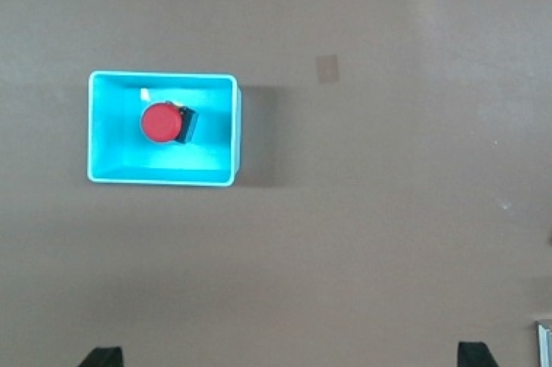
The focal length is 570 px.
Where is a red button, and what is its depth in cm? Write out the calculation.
Pixel: (161, 121)
Edge pixels: (141, 121), (182, 121)
Span in the image = 182 - 141 = 41 px
Real span ≈ 3.8 cm
Depth = focal length * real span / span in the image = 570 * 3.8 / 41 = 52.8 cm
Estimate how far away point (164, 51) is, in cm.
61.2
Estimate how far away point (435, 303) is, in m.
0.619
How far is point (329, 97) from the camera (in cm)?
61.3
